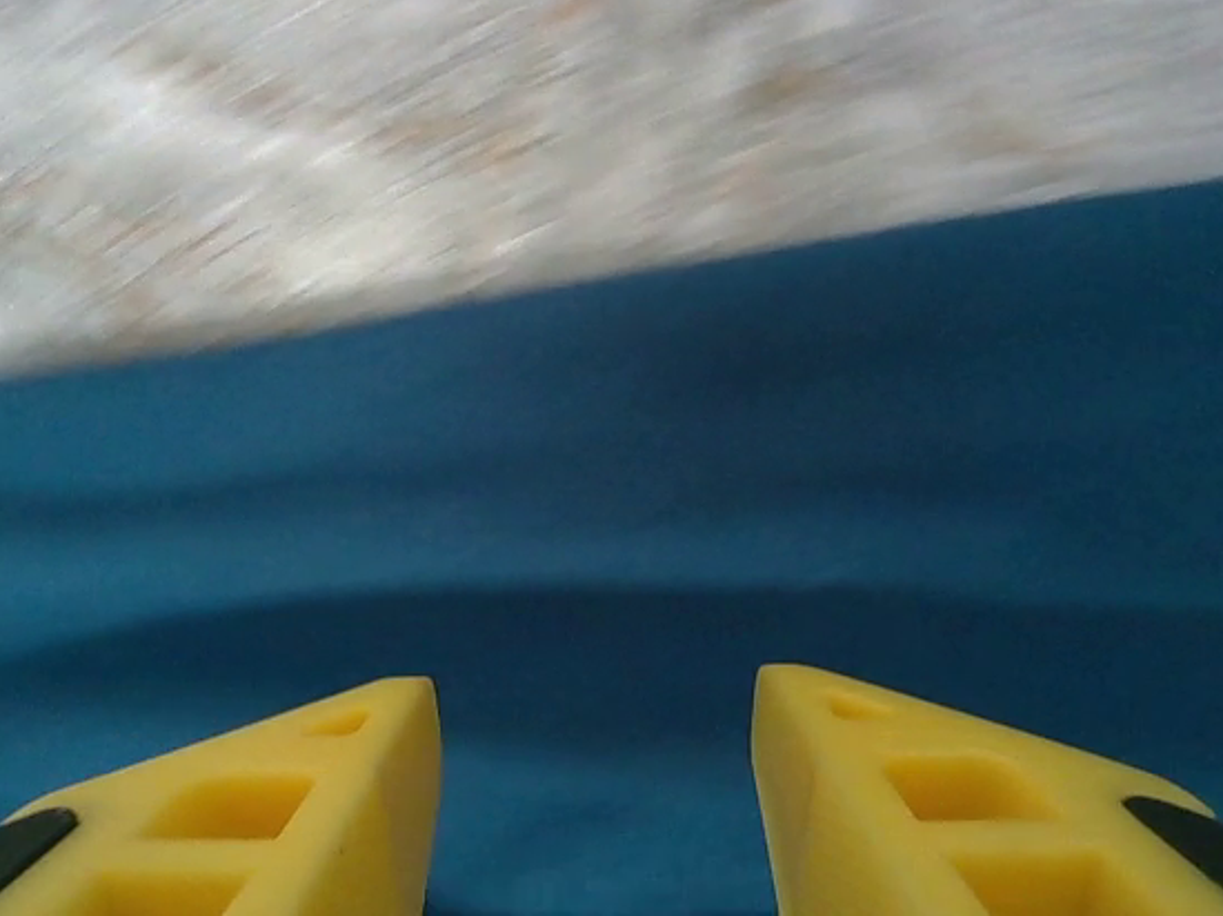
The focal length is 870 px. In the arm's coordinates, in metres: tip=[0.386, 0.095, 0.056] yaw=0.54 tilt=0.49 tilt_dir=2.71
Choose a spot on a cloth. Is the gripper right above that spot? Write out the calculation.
Cloth: at (970, 465)
Spot straight below the gripper: (662, 612)
Offset right in the image ≈ 0.042 m
Offset up in the image ≈ 0.023 m
Image right, in the arm's axes = (cos(yaw), sin(yaw)) = (cos(0.54), sin(0.54)) = (0.858, 0.514)
Image up, in the arm's axes = (-sin(yaw), cos(yaw)) = (-0.514, 0.858)
Move = offset right * image right + offset up * image up = 0.042 * (0.858, 0.514) + 0.023 * (-0.514, 0.858) = (0.024, 0.041) m
Goal = tip + move = (0.386, 0.095) + (0.024, 0.041) = (0.410, 0.136) m
Distance to move = sqrt(0.024^2 + 0.041^2) = 0.048 m
Lined up (within 0.02 m)? 0.048 >= 0.02, so no
